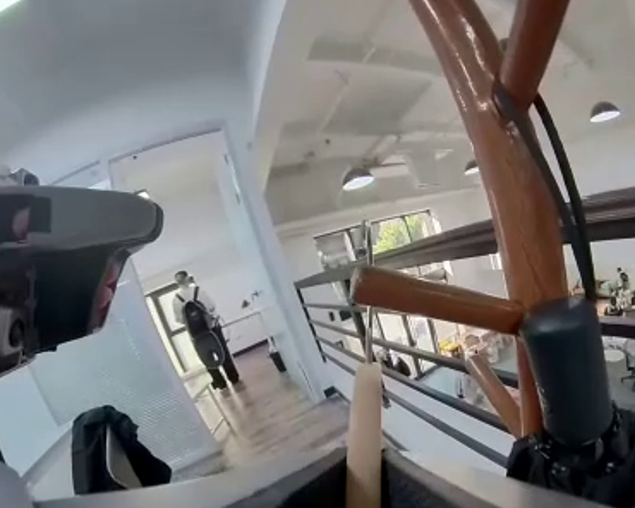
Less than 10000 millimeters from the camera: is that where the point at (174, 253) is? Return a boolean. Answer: true
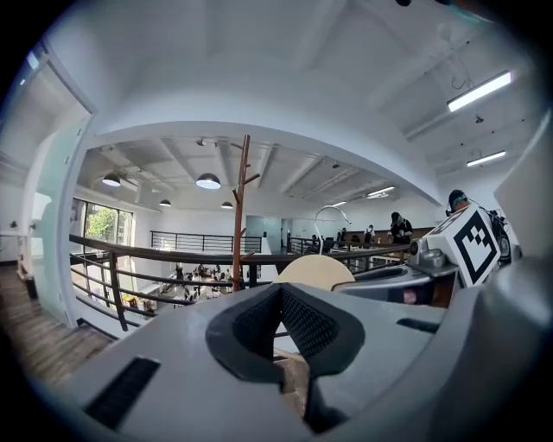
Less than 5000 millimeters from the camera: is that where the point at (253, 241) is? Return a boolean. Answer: false
